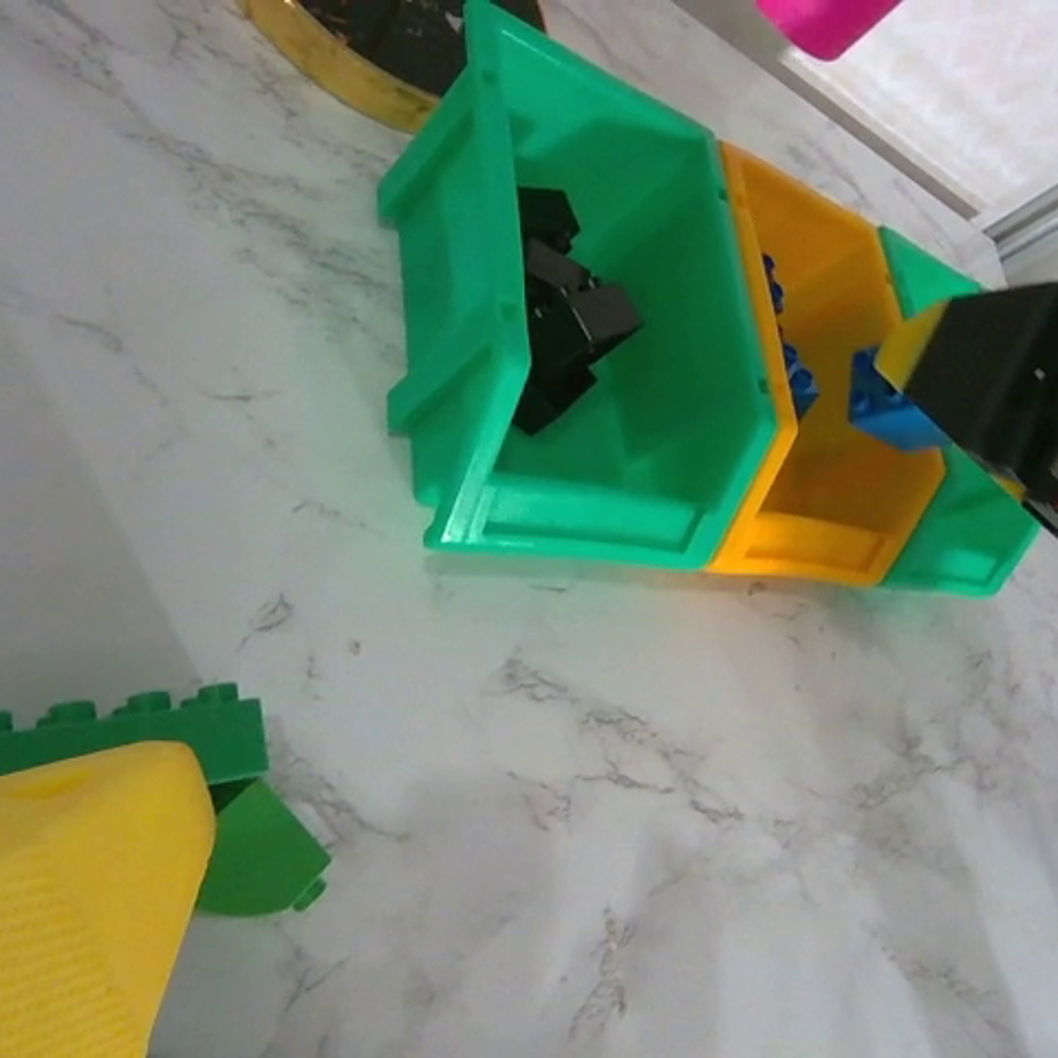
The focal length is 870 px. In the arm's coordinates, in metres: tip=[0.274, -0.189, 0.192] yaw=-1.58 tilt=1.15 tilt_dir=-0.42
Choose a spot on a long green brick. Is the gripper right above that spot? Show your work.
Long green brick: at (221, 726)
Going straight down, the gripper lands at: (169, 879)
Offset right in the image: about -0.004 m
Offset up in the image: about 0.033 m
Image right, in the arm's axes = (cos(yaw), sin(yaw)) = (cos(-1.58), sin(-1.58)) = (-0.009, -1.000)
Image up, in the arm's axes = (-sin(yaw), cos(yaw)) = (1.000, -0.009)
Move = offset right * image right + offset up * image up = -0.004 * (-0.009, -1.000) + 0.033 * (1.000, -0.009) = (0.033, 0.004) m
New position = tip + move = (0.274, -0.189) + (0.033, 0.004) = (0.307, -0.185) m
Length of the move = sqrt(0.033^2 + 0.004^2) = 0.033 m
Lined up (within 0.02 m)? 0.033 >= 0.02, so no
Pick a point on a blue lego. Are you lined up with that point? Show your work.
Blue lego: at (882, 408)
Going straight down, the gripper lands at: (169, 879)
Offset right in the image: about 0.197 m
Offset up in the image: about 0.184 m
Image right, in the arm's axes = (cos(yaw), sin(yaw)) = (cos(-1.58), sin(-1.58)) = (-0.009, -1.000)
Image up, in the arm's axes = (-sin(yaw), cos(yaw)) = (1.000, -0.009)
Move = offset right * image right + offset up * image up = 0.197 * (-0.009, -1.000) + 0.184 * (1.000, -0.009) = (0.182, -0.199) m
New position = tip + move = (0.274, -0.189) + (0.182, -0.199) = (0.456, -0.388) m
Length of the move = sqrt(0.182^2 + (-0.199)^2) = 0.270 m
Lined up (within 0.02 m)? 0.270 >= 0.02, so no
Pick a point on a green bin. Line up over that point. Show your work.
Green bin: at (543, 131)
Going straight down, the gripper lands at: (169, 879)
Offset right in the image: about 0.055 m
Offset up in the image: about 0.272 m
Image right, in the arm's axes = (cos(yaw), sin(yaw)) = (cos(-1.58), sin(-1.58)) = (-0.009, -1.000)
Image up, in the arm's axes = (-sin(yaw), cos(yaw)) = (1.000, -0.009)
Move = offset right * image right + offset up * image up = 0.055 * (-0.009, -1.000) + 0.272 * (1.000, -0.009) = (0.272, -0.057) m
New position = tip + move = (0.274, -0.189) + (0.272, -0.057) = (0.546, -0.246) m
Length of the move = sqrt(0.272^2 + (-0.057)^2) = 0.278 m
Lined up to begin with (within 0.02 m)? 0.278 >= 0.02, so no
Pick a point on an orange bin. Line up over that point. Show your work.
Orange bin: at (834, 468)
Going straight down, the gripper lands at: (169, 879)
Offset right in the image: about 0.256 m
Offset up in the image: about 0.210 m
Image right, in the arm's axes = (cos(yaw), sin(yaw)) = (cos(-1.58), sin(-1.58)) = (-0.009, -1.000)
Image up, in the arm's axes = (-sin(yaw), cos(yaw)) = (1.000, -0.009)
Move = offset right * image right + offset up * image up = 0.256 * (-0.009, -1.000) + 0.210 * (1.000, -0.009) = (0.208, -0.258) m
New position = tip + move = (0.274, -0.189) + (0.208, -0.258) = (0.482, -0.447) m
Length of the move = sqrt(0.208^2 + (-0.258)^2) = 0.331 m
Lined up to begin with (within 0.02 m)? 0.331 >= 0.02, so no
